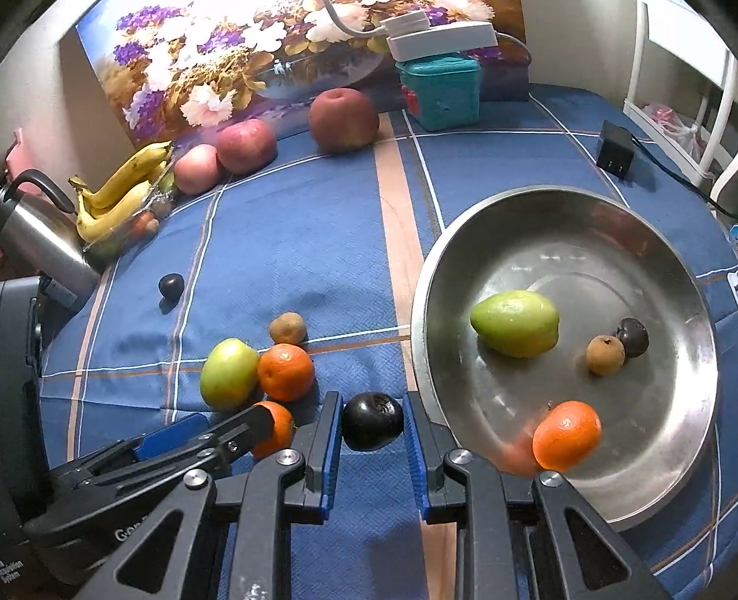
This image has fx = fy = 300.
[INFO] depth to the point at [237, 387]: 173 mm
[INFO] camera range to the point at [292, 498]: 63 mm
[INFO] the point at [332, 354] / the point at [237, 387] distance: 67 mm
[INFO] the point at [546, 102] distance from viewpoint: 314 mm
